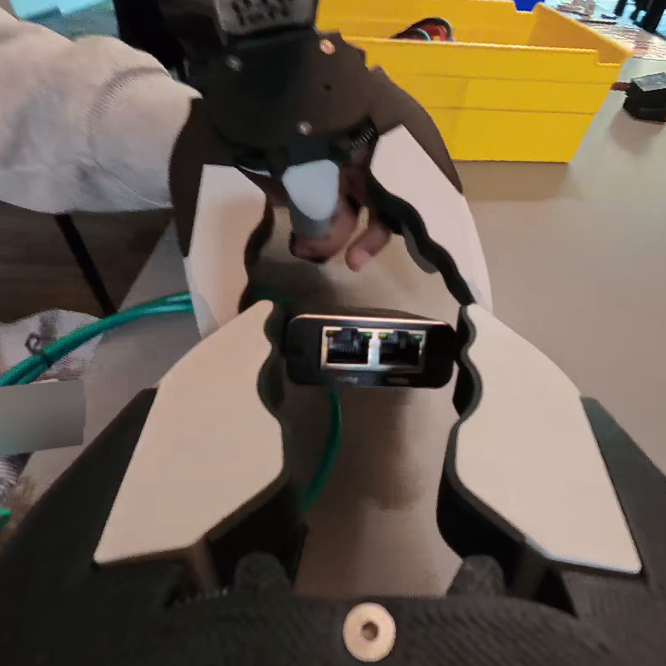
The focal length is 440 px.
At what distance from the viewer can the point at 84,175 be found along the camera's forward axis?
293mm

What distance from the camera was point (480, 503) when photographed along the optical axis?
68mm

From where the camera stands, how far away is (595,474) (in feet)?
0.23

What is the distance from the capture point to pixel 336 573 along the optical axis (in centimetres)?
17.1

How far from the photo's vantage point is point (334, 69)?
0.627 feet

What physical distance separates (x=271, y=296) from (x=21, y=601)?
0.23 metres

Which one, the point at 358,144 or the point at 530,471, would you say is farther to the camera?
the point at 358,144

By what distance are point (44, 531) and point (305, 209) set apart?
0.17 m

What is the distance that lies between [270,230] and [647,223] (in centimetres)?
34.4

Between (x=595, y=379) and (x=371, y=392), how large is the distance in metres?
0.13

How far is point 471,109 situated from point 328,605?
1.391 ft

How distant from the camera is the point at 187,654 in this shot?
0.164 ft

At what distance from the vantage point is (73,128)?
27.2cm

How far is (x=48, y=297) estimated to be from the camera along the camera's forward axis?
1.37 meters

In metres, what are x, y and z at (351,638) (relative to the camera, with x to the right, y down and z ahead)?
(0.002, 0.036, 0.051)

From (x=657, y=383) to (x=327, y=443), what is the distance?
0.19m

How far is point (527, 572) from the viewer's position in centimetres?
6.3

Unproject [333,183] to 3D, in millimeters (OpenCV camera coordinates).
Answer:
(2, -72, 208)

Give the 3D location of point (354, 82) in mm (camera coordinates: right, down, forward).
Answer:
(11, -110, 190)
